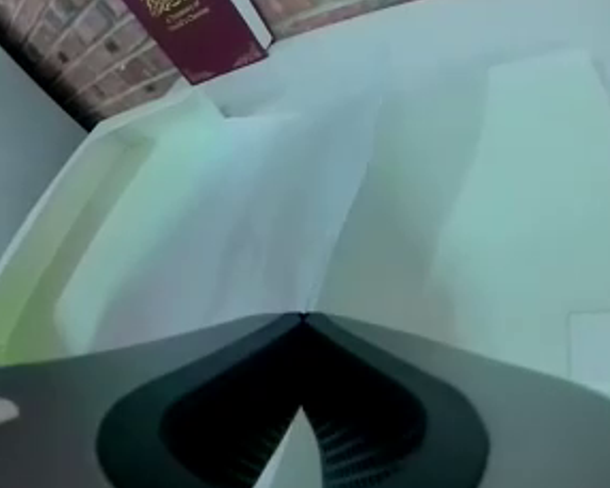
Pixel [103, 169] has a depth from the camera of 14 inches.
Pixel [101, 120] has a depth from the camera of 28 inches.
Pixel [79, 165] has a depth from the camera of 13 inches.
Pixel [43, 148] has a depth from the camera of 23 inches.
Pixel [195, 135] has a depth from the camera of 12 inches.
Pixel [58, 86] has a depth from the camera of 25 inches.
